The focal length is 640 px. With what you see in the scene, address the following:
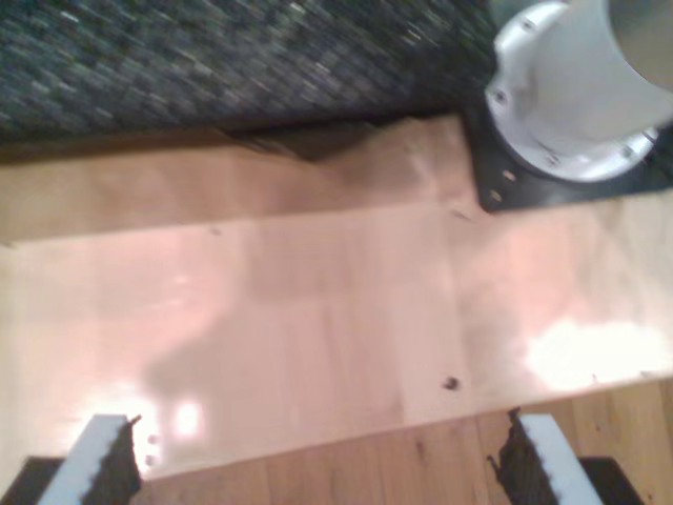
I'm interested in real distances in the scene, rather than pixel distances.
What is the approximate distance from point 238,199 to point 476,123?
0.16m

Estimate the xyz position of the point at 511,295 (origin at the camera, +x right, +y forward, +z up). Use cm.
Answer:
(11.2, 41.3, -2.4)

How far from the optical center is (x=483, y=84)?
0.33 m

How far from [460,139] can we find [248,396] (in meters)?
0.21

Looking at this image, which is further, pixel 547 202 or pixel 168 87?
pixel 547 202

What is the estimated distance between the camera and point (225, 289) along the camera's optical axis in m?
0.38

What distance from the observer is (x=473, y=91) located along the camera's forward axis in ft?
1.09

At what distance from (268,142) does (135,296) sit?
12.1cm

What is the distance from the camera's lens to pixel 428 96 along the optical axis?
1.049 feet

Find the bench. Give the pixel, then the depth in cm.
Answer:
(317, 317), 38.8 cm

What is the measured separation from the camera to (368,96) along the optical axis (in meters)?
0.31

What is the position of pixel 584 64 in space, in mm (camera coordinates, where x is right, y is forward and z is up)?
(127, 333, 99)

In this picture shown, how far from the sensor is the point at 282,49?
0.30 meters

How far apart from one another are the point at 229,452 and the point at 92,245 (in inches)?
5.62

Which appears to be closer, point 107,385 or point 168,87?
point 168,87

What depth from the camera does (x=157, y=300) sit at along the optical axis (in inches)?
14.69

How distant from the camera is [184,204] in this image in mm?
382

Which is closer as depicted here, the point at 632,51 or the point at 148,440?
the point at 632,51
